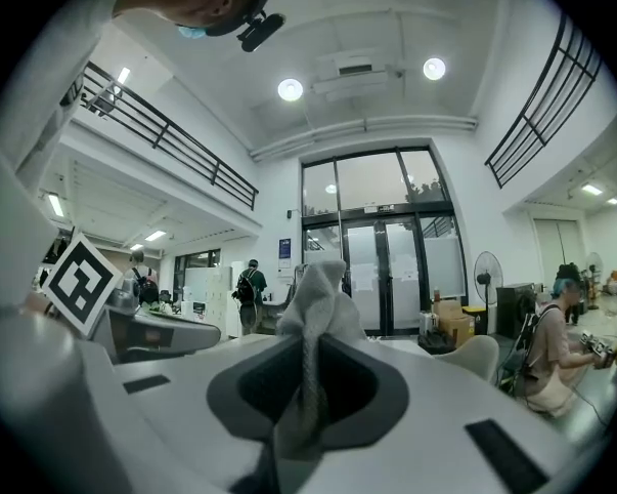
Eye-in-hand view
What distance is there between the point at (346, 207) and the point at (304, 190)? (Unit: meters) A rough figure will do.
about 1.24 m
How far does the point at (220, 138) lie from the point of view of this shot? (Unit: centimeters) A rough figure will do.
about 279 cm
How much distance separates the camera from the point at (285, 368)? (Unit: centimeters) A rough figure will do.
about 8 cm
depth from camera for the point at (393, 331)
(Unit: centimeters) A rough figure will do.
about 252 cm
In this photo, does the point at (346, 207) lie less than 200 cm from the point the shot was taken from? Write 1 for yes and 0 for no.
0
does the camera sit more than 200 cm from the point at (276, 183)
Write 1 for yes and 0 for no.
1
